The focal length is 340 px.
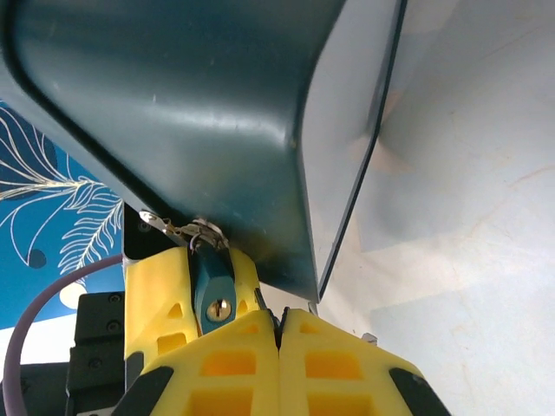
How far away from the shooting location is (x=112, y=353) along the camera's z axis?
0.160 m

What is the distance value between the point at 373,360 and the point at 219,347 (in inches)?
1.24

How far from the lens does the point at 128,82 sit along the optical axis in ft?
0.201

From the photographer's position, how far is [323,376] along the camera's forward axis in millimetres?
72

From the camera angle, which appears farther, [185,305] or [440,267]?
[440,267]

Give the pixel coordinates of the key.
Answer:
(368, 338)

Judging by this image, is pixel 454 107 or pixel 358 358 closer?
pixel 358 358

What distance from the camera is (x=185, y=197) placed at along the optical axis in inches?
3.83

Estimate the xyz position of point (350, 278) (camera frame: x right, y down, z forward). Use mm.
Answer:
(81, 77, 364)

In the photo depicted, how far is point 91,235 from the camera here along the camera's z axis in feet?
2.035

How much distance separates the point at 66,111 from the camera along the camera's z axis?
7.5 cm

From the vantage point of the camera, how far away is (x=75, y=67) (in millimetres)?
63

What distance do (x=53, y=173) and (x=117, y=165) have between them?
624 millimetres

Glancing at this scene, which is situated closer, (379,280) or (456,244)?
(456,244)

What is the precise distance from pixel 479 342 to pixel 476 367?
0.017 m

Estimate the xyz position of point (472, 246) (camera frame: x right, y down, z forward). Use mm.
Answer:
(93, 19, 158)

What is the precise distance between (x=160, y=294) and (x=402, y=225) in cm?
16.4

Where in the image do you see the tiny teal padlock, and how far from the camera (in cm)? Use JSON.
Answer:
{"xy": [212, 286], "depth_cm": 10.5}

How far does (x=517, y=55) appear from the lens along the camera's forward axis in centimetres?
11.6
